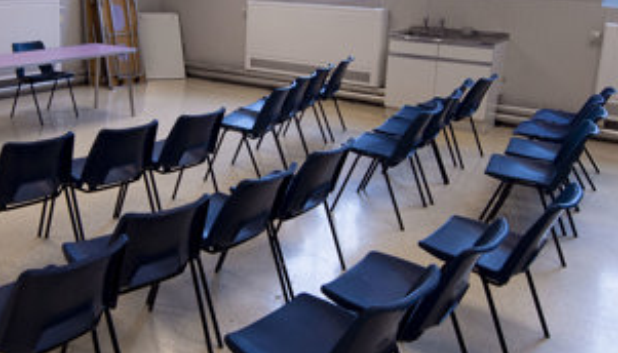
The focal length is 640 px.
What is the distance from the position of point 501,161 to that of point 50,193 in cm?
263

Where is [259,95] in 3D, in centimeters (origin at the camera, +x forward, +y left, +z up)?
(769, 63, 100)

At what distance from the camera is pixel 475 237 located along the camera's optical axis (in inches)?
118

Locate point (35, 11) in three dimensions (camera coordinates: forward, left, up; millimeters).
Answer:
(6732, 3077, 1854)

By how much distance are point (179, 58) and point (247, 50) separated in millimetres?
1095

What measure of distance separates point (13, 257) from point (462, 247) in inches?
87.2

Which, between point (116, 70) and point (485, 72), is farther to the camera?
point (116, 70)

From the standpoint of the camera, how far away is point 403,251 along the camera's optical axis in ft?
12.1

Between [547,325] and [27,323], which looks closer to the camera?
[27,323]

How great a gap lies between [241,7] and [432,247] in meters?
6.06

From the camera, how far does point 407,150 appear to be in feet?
13.0

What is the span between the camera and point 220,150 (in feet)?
17.2

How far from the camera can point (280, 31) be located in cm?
774

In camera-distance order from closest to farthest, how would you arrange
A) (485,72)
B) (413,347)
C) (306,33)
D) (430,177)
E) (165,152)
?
(413,347), (165,152), (430,177), (485,72), (306,33)

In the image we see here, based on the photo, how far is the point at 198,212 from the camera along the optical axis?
238 cm

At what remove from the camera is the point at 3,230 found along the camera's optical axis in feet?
11.5

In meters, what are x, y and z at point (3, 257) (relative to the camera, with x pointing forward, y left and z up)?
(3.22, 1.59, -0.42)

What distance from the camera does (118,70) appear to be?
7823mm

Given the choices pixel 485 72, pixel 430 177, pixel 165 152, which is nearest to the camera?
pixel 165 152

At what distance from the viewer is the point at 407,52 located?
6816 mm

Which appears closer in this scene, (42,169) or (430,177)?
(42,169)

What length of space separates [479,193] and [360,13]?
3.27m

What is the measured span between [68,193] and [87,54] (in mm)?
2996
